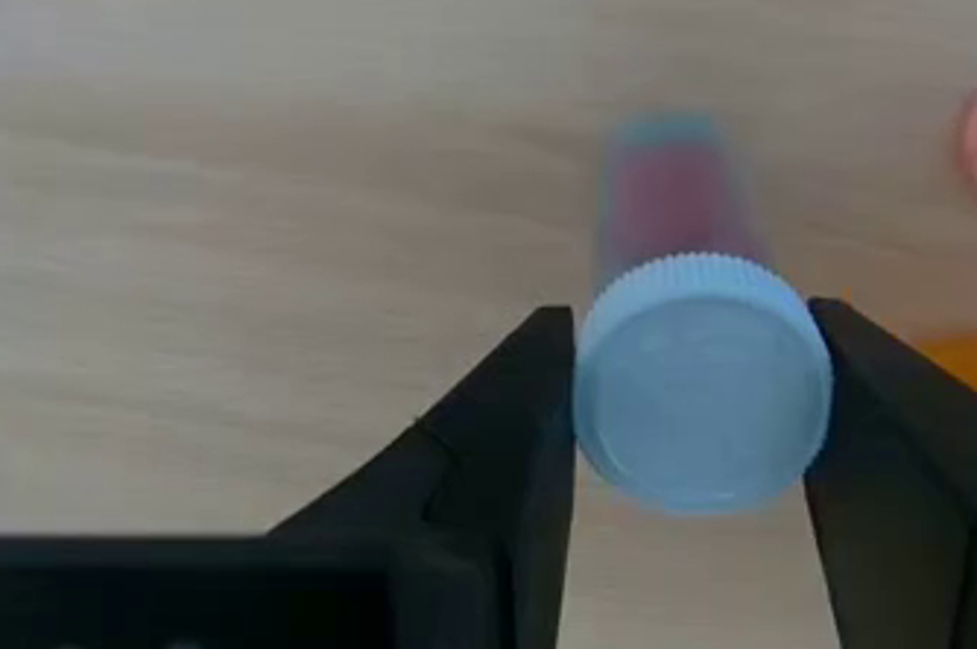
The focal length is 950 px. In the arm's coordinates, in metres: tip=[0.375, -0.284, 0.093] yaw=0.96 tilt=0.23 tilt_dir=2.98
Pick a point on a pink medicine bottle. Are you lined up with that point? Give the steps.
Pink medicine bottle: pixel (697, 381)
Spot straight below the gripper: (654, 345)
Offset right in the picture ≈ 0.004 m
Offset up in the picture ≈ 0.004 m
Picture right, in the arm's axes = (cos(yaw), sin(yaw)) = (cos(0.96), sin(0.96)) = (0.574, 0.819)
Picture up, in the arm's axes = (-sin(yaw), cos(yaw)) = (-0.819, 0.574)
Move = offset right × picture right + offset up × picture up = 0.004 × (0.574, 0.819) + 0.004 × (-0.819, 0.574) = (-0.001, 0.006) m
Target = tip + move = (0.375, -0.284) + (-0.001, 0.006) = (0.374, -0.278) m
Length of the move = √((-0.001)² + 0.006²) = 0.006 m
Lined up (within 0.02 m)? 0.006 < 0.02, so yes
